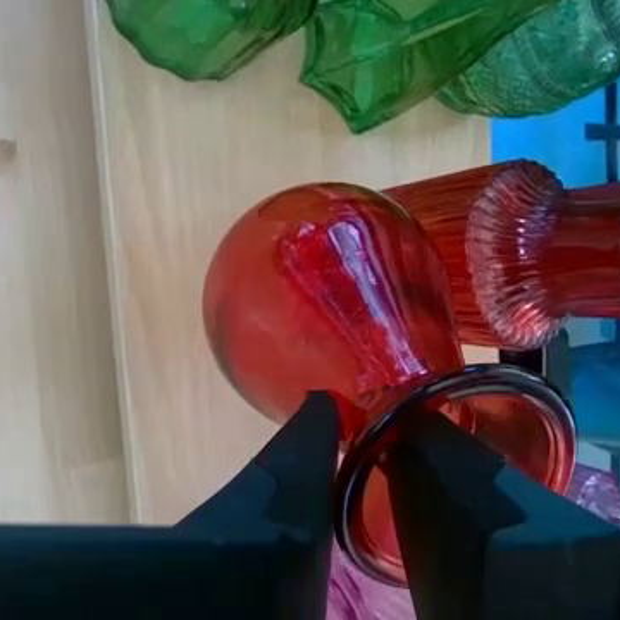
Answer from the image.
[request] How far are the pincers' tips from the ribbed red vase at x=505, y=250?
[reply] Approximately 8 centimeters
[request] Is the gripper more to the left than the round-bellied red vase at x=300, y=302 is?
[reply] No
